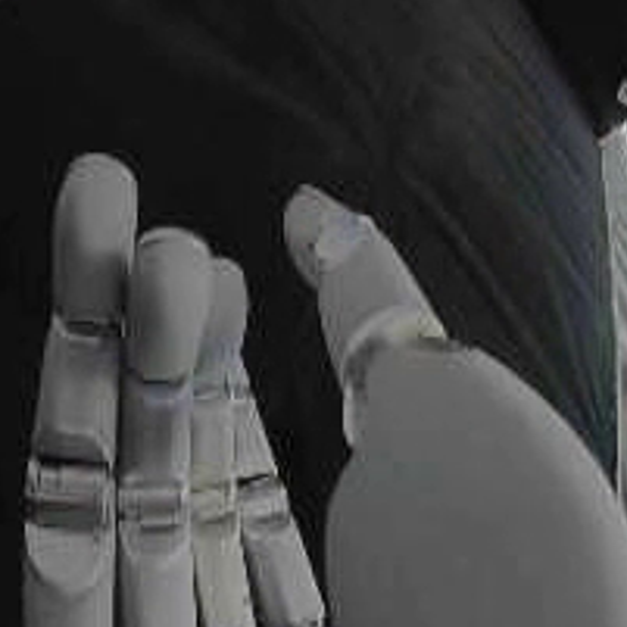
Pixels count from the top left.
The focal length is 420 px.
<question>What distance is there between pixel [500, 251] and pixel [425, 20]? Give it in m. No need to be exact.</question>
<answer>About 0.72 m.</answer>
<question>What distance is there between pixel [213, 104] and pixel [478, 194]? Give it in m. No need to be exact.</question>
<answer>About 0.86 m.</answer>
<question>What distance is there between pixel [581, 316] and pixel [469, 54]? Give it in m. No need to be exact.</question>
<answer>About 0.96 m.</answer>
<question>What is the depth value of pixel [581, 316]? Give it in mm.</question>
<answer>About 1544 mm.</answer>
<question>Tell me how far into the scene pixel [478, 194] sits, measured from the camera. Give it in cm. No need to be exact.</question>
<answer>About 126 cm.</answer>
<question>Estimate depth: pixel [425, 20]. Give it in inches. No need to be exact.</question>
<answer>About 54 in.</answer>
